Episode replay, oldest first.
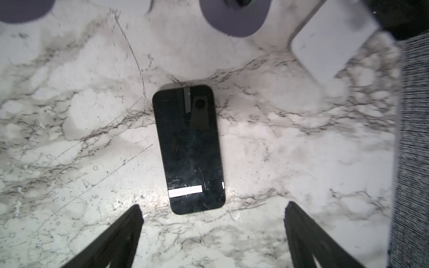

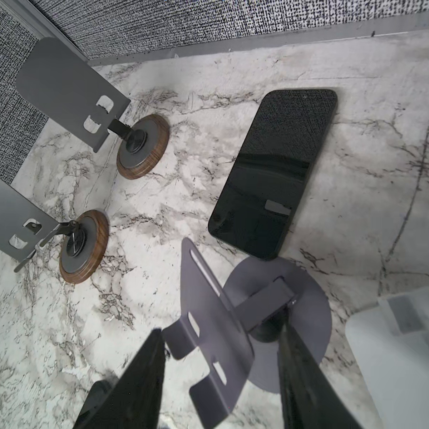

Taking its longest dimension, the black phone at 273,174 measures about 148 mm.
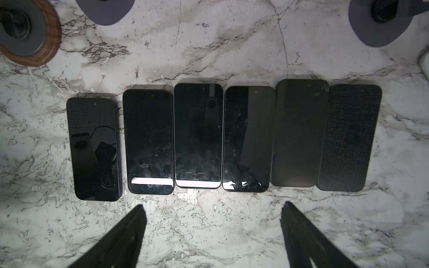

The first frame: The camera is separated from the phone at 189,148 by 179 mm.
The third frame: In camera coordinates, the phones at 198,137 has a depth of 216 mm.
